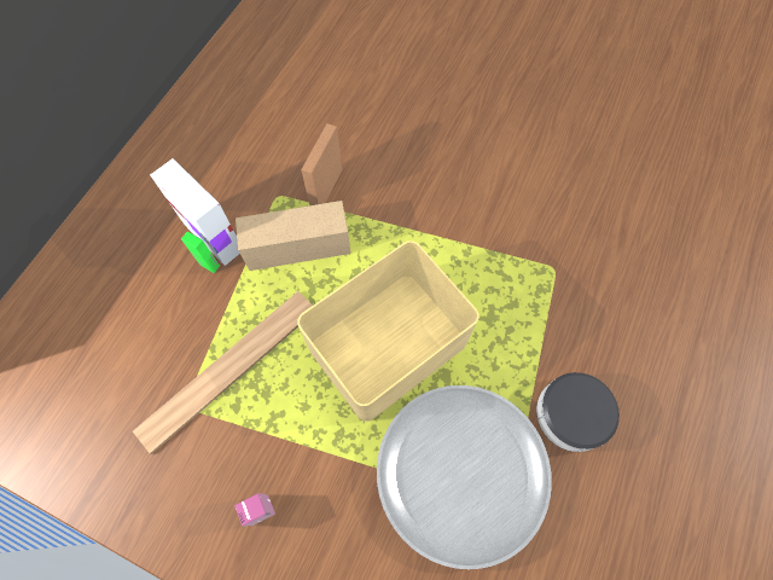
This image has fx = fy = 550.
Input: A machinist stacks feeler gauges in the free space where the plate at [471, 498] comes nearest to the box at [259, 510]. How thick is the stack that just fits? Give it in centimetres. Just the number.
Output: 11
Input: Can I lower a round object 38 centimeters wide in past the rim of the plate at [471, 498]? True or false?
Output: false
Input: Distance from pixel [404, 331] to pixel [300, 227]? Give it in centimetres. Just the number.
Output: 18
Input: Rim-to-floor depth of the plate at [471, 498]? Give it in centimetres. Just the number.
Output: 2
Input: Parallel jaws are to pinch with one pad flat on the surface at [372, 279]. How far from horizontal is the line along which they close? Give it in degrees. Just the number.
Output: 0
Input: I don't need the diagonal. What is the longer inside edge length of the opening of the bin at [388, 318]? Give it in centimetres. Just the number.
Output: 16
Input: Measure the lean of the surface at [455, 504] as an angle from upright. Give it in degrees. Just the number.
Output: 90
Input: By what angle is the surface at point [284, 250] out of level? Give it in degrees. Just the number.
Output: 90
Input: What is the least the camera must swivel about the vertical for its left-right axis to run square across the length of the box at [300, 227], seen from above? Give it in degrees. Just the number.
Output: 79
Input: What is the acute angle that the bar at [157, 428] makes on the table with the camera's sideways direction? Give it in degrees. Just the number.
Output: 44
